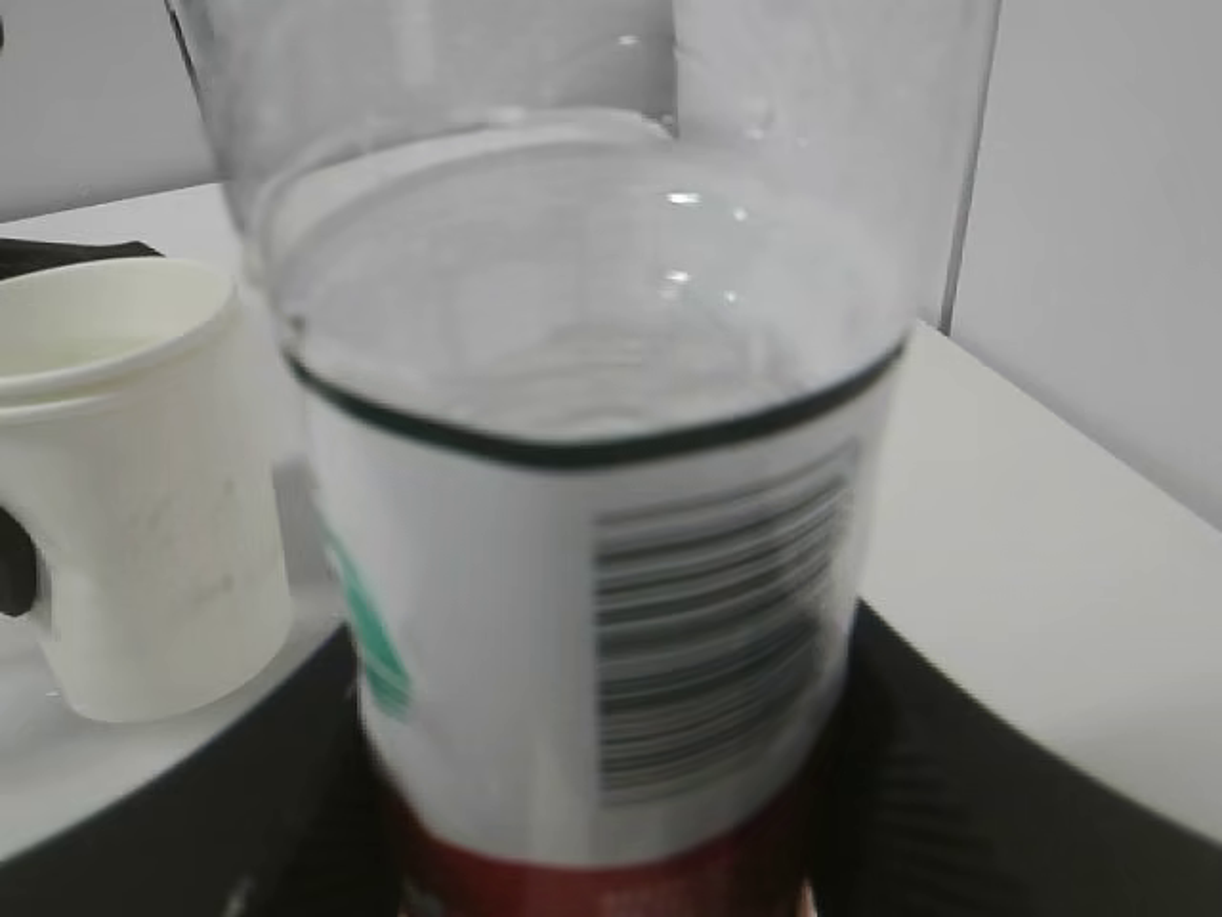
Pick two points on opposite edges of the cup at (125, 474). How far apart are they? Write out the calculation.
Actual span ≈ 12.9 cm
Edge pixels: (96, 262), (160, 716)
Span in the image = √((160 - 96)² + (716 - 262)²) = 458 px
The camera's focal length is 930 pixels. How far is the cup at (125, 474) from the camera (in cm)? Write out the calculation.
Distance = focal length · actual span / span in the image = 930 · 12.9 / 458 = 26.2 cm
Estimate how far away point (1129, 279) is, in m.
0.346
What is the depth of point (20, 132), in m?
0.612
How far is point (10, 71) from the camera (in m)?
0.593
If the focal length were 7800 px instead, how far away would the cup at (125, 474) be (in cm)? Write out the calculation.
Distance = focal length · actual span / span in the image = 7800 · 12.9 / 458 = 219.7 cm
